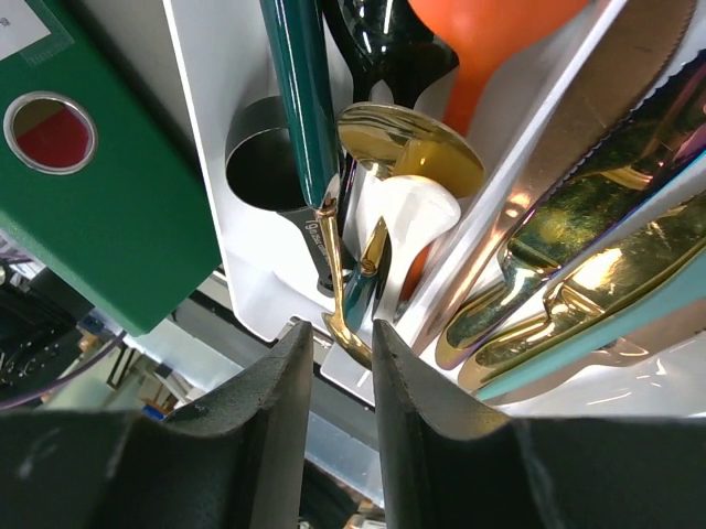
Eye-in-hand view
[request] How far must the jaws travel forward to reach the level of the white spoon?
[reply] Approx. 1.1cm.
[request] The white spoon sits on which side of the fingers, left or right?
[reply] Right.
